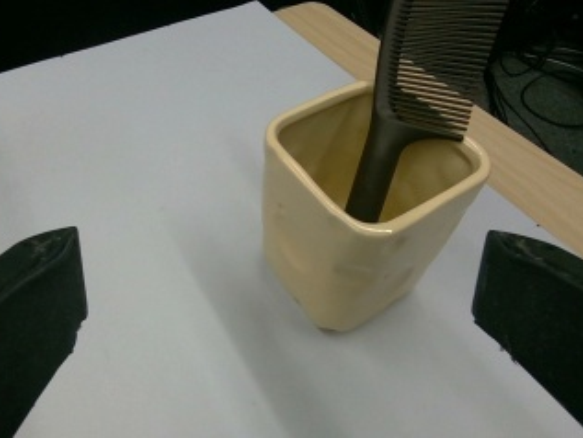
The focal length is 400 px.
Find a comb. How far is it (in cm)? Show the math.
Location: (440, 28)
Edge pixels: (376, 90), (467, 120)
Span in the image = √((467 - 376)² + (120 - 90)²) = 96 px
Actual span ≈ 4.3 cm
Depth = focal length × actual span / span in the image = 400 × 4.3 / 96 = 17.9 cm
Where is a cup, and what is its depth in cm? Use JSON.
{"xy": [348, 264], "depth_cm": 17.1}
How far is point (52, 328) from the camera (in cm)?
7.3
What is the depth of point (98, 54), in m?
0.432
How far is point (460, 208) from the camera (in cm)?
17.7
